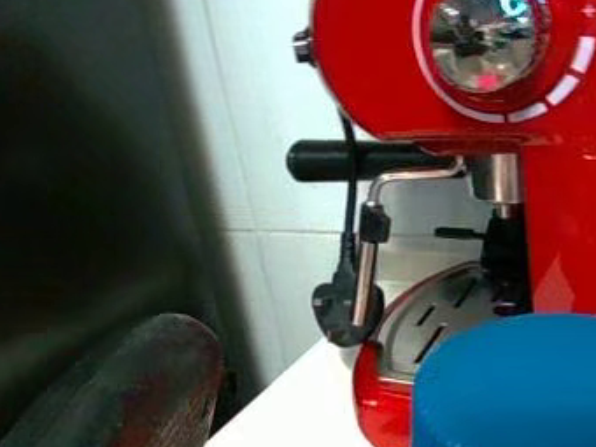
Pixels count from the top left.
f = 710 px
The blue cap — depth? About 6.0 centimeters from the camera.
